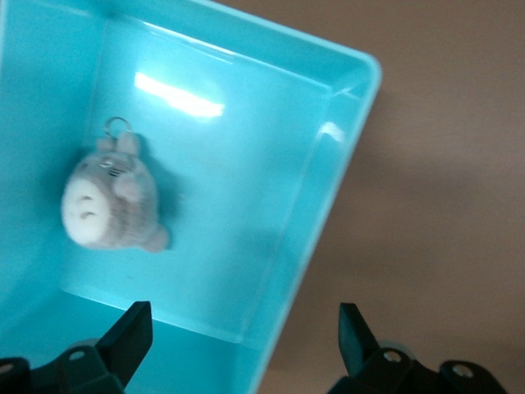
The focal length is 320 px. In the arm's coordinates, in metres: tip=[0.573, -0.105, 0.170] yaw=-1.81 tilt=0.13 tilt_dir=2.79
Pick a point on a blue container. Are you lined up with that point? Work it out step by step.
Blue container: pixel (247, 108)
Spot straight below the gripper: (257, 224)
Offset right in the picture ≈ -0.007 m
Offset up in the picture ≈ 0.117 m
Picture right, in the arm's axes = (cos(yaw), sin(yaw)) = (cos(-1.81), sin(-1.81)) = (-0.237, -0.972)
Picture up, in the arm's axes = (-sin(yaw), cos(yaw)) = (0.972, -0.237)
Move = offset right · picture right + offset up · picture up = -0.007 · (-0.237, -0.972) + 0.117 · (0.972, -0.237) = (0.115, -0.021) m
New position = tip + move = (0.573, -0.105) + (0.115, -0.021) = (0.688, -0.126) m
Length of the move = √(0.115² + (-0.021)²) = 0.117 m
Lined up (within 0.02 m)? 0.117 ≥ 0.02, so no
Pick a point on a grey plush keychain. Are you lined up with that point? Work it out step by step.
Grey plush keychain: pixel (110, 203)
Spot straight below the gripper: (257, 224)
Offset right in the picture ≈ -0.117 m
Offset up in the picture ≈ 0.040 m
Picture right, in the arm's axes = (cos(yaw), sin(yaw)) = (cos(-1.81), sin(-1.81)) = (-0.237, -0.972)
Picture up, in the arm's axes = (-sin(yaw), cos(yaw)) = (0.972, -0.237)
Move = offset right · picture right + offset up · picture up = -0.117 · (-0.237, -0.972) + 0.040 · (0.972, -0.237) = (0.067, 0.104) m
New position = tip + move = (0.573, -0.105) + (0.067, 0.104) = (0.640, -0.001) m
Length of the move = √(0.067² + 0.104²) = 0.124 m
Lined up (within 0.02 m)? 0.124 ≥ 0.02, so no
